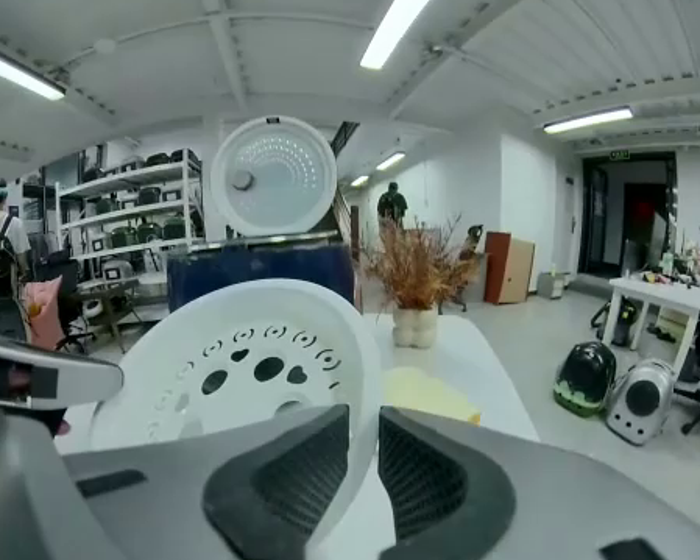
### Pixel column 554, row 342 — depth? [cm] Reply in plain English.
In camera coordinates, pixel column 554, row 342 has a depth of 172.8 cm.

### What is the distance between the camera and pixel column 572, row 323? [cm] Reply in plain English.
In camera coordinates, pixel column 572, row 323 has a depth of 205.3 cm.

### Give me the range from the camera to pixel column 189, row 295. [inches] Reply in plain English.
The estimated depth of pixel column 189, row 295 from the camera is 9.1 in.

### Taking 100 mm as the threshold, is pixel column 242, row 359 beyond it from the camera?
Yes.

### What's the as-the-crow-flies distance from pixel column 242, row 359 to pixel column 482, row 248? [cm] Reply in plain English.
A straight line from pixel column 242, row 359 to pixel column 482, row 248 would be 355.3 cm long.

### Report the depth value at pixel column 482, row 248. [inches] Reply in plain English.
The range from the camera to pixel column 482, row 248 is 121.2 in.

